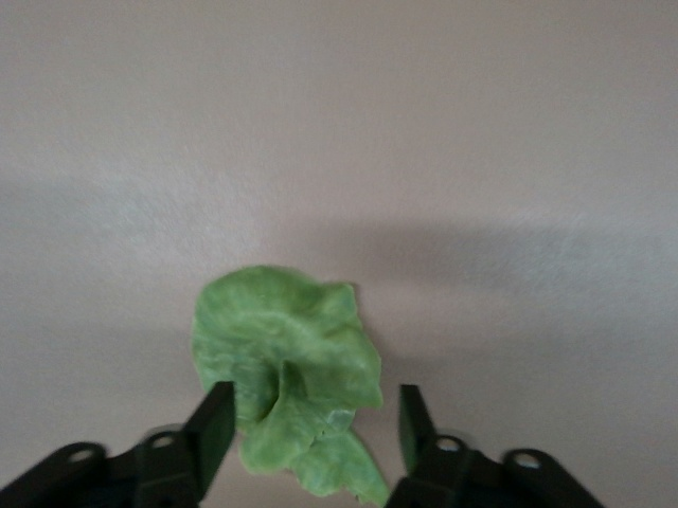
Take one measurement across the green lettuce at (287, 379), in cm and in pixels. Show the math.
Physical size ≈ 10.7 cm
Edges: (280, 267), (293, 472)
Apparent size = √((293 − 280)² + (472 − 267)²) = 205 px
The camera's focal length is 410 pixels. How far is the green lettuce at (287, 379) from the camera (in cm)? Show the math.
Depth = focal length × physical size / apparent size = 410 × 10.7 / 205 = 21.4 cm
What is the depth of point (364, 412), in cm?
22.1
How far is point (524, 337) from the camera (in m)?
0.222
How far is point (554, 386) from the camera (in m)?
0.224
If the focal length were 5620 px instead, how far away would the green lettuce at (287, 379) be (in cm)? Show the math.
Depth = focal length × physical size / apparent size = 5620 × 10.7 / 205 = 293.3 cm
